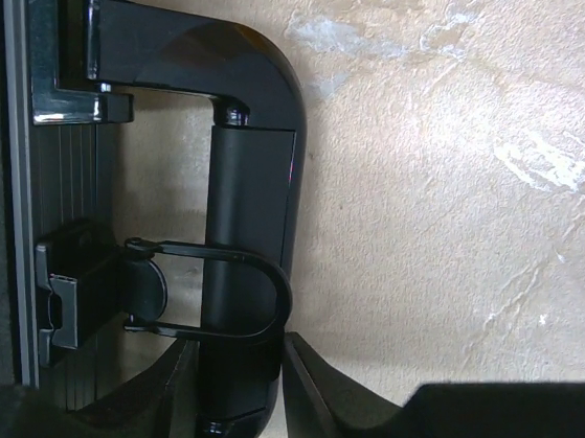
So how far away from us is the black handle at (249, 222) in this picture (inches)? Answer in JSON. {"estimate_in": 4.9}
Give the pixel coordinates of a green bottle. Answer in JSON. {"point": null}
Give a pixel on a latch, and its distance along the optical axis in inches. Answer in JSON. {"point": [80, 295], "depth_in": 4.0}
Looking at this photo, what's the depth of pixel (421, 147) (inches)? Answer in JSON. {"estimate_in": 5.4}
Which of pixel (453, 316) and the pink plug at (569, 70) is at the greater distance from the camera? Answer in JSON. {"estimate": null}
